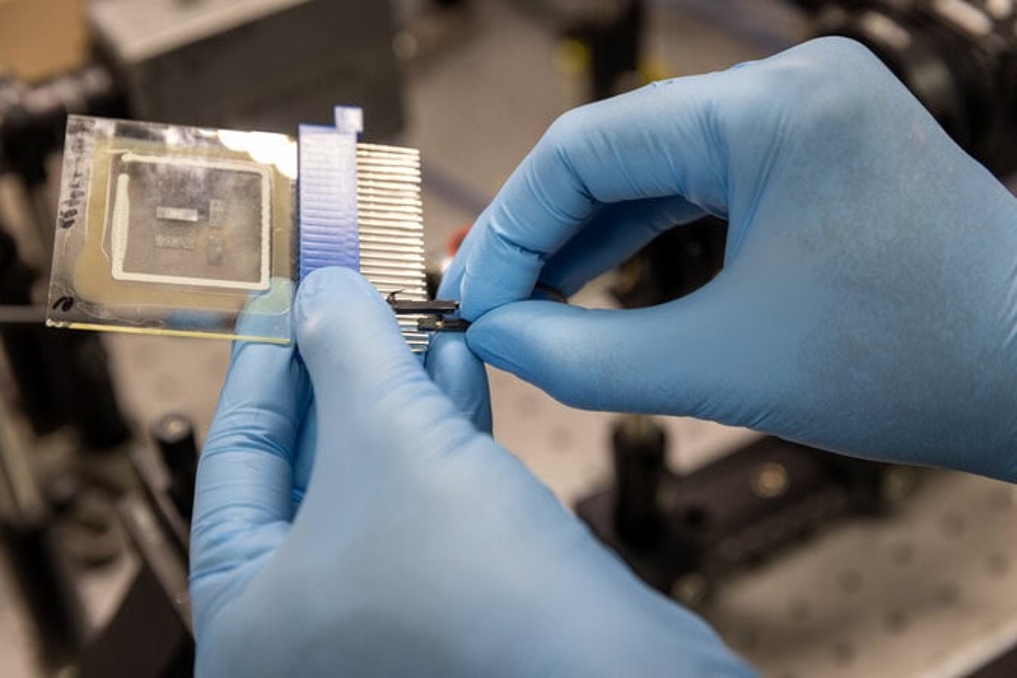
Q1. Please estimate how far the transparent glass sheet seen at x=174, y=232 lies from the blue flexible strip seen at x=329, y=194.
1: 22 cm
2: 12 cm
3: 7 cm
4: 4 cm
A1. 4: 4 cm

Q2. The transparent glass sheet seen at x=174, y=232 — depth?
1: 72 cm
2: 41 cm
A2. 2: 41 cm

Q3. narrower than 2.1 cm, the transparent glass sheet seen at x=174, y=232?
1: Yes
2: No
A3. 2: No

Q4. Before the grasp: does the blue flexible strip seen at x=329, y=194 fit within a 2.6 cm grip aperture?
1: Yes
2: No
A4. 1: Yes

Q5. In this picture, how far from the camera is the blue flexible strip seen at x=329, y=194?
1: 42 cm
2: 85 cm
A5. 1: 42 cm

